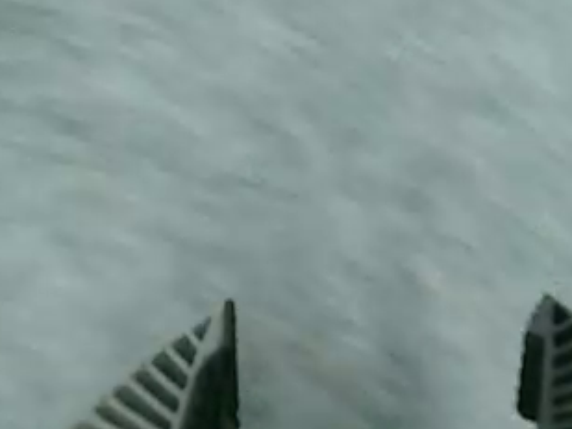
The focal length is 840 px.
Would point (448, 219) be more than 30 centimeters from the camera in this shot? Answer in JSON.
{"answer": false}
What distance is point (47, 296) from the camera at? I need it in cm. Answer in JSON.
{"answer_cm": 15.9}
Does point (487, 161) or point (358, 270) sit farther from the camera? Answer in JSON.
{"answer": "point (487, 161)"}
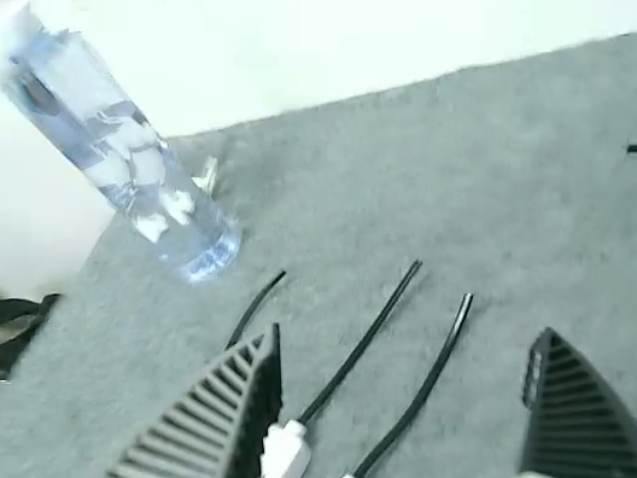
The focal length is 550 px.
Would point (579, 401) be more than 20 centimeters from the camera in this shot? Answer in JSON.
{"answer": false}
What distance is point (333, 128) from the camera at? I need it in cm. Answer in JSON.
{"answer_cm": 46.2}
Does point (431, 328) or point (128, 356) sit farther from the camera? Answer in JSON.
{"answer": "point (128, 356)"}
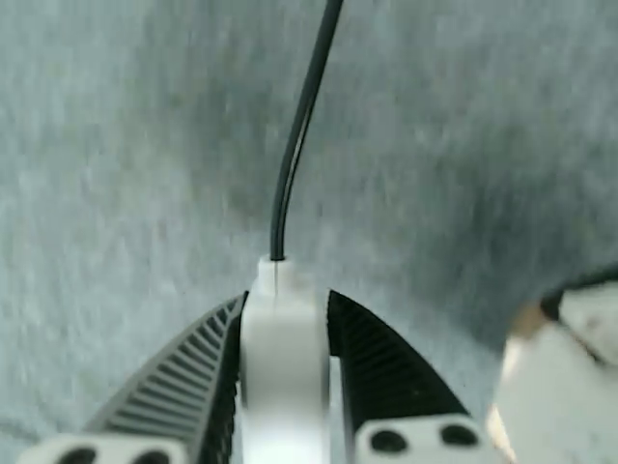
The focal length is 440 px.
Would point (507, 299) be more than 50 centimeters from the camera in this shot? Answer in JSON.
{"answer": false}
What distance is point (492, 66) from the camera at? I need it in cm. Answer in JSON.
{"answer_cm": 16.5}
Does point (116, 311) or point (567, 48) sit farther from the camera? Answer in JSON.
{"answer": "point (116, 311)"}
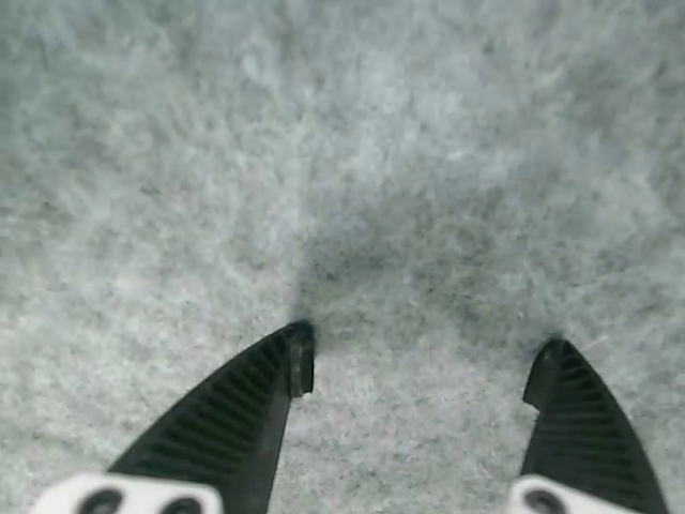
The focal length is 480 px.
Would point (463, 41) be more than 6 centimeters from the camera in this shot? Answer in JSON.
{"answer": true}
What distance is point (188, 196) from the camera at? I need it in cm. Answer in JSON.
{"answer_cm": 10.5}
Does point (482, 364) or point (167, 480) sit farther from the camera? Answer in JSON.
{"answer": "point (482, 364)"}
